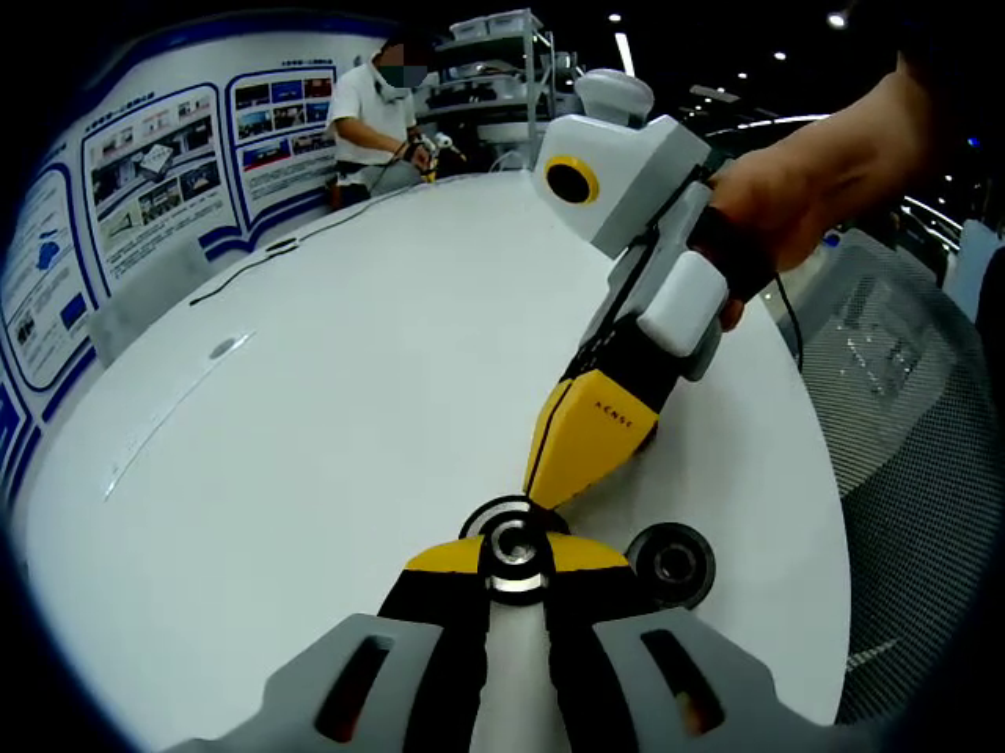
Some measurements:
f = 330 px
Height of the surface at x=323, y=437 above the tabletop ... 0 mm.
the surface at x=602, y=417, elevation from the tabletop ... 71 mm.
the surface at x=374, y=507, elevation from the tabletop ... 0 mm.
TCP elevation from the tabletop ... 25 mm.
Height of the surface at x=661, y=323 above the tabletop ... 97 mm.
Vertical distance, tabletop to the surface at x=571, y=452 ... 62 mm.
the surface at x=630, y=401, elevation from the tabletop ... 75 mm.
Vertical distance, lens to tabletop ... 146 mm.
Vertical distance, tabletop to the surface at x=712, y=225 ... 122 mm.
